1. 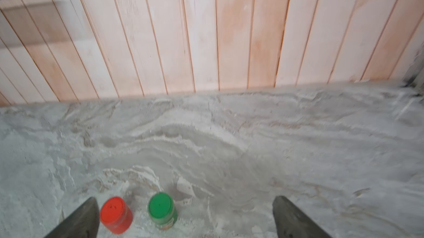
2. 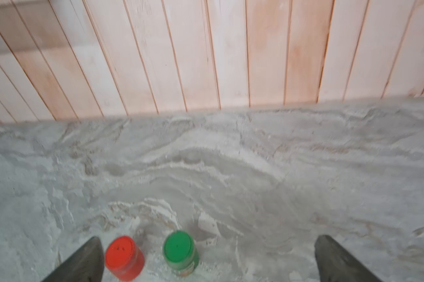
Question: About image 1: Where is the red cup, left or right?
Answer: left

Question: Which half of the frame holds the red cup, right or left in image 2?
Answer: left

